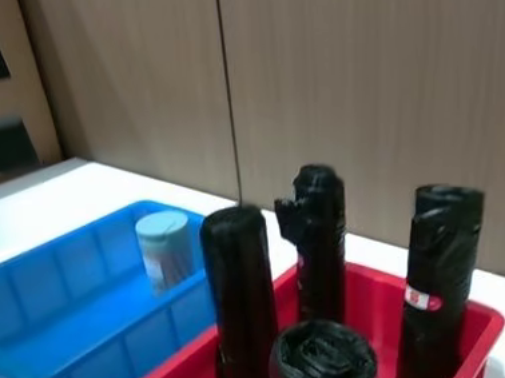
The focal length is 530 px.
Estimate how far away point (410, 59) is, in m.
0.515
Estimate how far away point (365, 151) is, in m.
0.592
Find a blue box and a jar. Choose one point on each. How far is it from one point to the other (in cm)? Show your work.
Blue box: pixel (12, 319), depth ≈ 48.2 cm
Jar: pixel (166, 249), depth ≈ 49.1 cm
Difference across the image ≈ 15.5 cm
Depth difference = 49.1 - 48.2 = 0.9 cm
Distance = sqrt(difference across the image^2 + depth difference^2) = sqrt(15.5^2 + 0.9^2) = 15.5 cm
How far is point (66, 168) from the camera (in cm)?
87.7
